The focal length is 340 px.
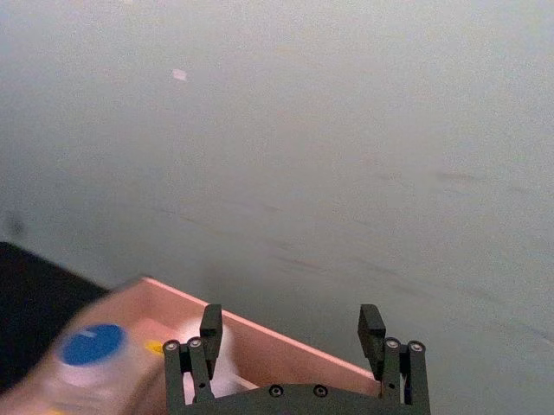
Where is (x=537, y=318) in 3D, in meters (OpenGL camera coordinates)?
(0.228, -0.096, -0.293)

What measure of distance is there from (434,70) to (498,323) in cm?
23.3

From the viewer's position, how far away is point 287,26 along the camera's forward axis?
0.323m

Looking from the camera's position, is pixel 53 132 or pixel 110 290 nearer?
pixel 53 132

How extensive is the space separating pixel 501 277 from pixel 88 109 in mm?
554

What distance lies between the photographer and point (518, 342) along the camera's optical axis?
0.306 metres

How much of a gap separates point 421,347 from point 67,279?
26.15 inches

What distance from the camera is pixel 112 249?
0.569 m

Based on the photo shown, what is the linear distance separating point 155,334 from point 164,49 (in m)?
0.332

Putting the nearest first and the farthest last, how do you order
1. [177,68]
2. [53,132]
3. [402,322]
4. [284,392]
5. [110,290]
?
[284,392], [402,322], [177,68], [53,132], [110,290]

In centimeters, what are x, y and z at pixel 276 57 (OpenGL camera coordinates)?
(0.2, 15.0, -33.8)

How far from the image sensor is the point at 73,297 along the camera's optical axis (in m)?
0.577

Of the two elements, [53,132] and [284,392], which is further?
[53,132]

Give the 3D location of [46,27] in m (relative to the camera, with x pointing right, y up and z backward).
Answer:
(-0.332, 0.263, -0.491)

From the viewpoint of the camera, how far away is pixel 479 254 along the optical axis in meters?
0.301

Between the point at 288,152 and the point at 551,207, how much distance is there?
0.233 m

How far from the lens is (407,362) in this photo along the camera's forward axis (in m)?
0.130

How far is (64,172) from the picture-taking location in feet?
1.884

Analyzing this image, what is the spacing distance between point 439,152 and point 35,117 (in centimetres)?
62.1

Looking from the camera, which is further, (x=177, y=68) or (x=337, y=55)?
(x=177, y=68)

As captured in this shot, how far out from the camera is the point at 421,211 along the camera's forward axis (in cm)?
31.4

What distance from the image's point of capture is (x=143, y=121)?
0.452m

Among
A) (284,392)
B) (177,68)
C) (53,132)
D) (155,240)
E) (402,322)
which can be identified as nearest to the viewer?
(284,392)
